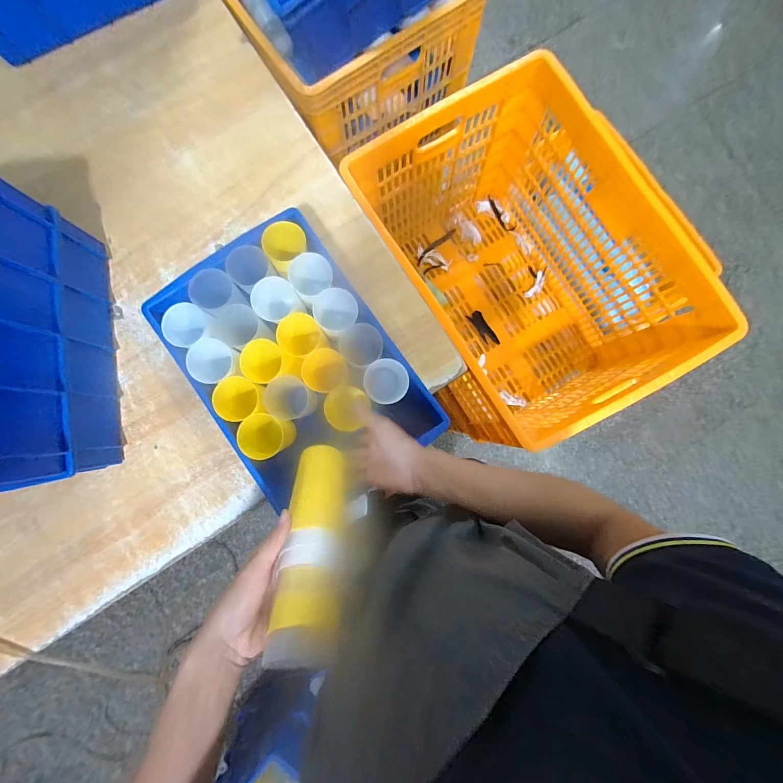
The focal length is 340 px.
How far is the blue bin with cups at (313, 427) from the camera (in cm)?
53.8
